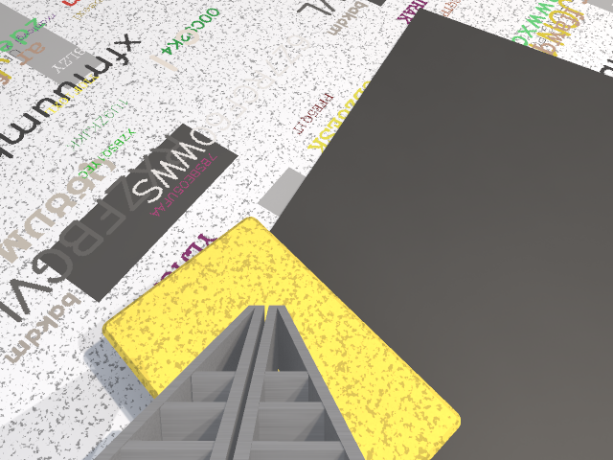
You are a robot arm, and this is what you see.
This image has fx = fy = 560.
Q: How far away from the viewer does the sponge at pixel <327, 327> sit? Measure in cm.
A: 19.8
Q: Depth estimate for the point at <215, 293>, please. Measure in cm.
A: 20.4
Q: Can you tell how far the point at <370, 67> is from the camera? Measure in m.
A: 0.311
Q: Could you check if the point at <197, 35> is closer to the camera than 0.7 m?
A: Yes
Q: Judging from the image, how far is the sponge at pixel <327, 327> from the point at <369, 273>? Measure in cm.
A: 5.3
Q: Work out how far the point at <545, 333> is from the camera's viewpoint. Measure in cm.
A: 23.3
